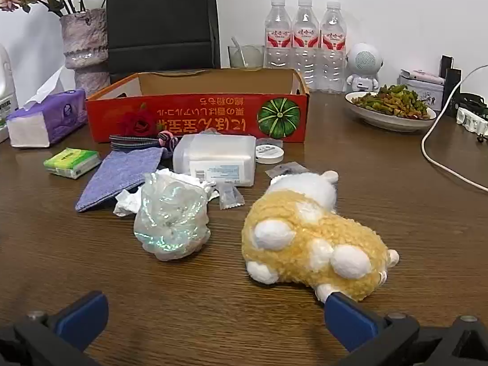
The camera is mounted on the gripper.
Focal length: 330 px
[request] For the white plastic box seen at [216, 160], the stationary target, which direction must the purple fabric pouch be moved horizontally in the image?
A: left
B: right
[reply] B: right
[request] The open red cardboard box seen at [199, 117] doesn't move. Which way, right or left, does the purple fabric pouch need to travel in the image to reach it?
A: left
B: right
[reply] B: right
[request] If you use the open red cardboard box seen at [199, 117] as a reference, is the green tissue pack on the left or the right in the photo?
A: right
B: left
[reply] B: left
[request] right or left: where does the green tissue pack have to go to get to the shiny plastic wrap seen at [172, 222]?
A: right
B: left
[reply] A: right
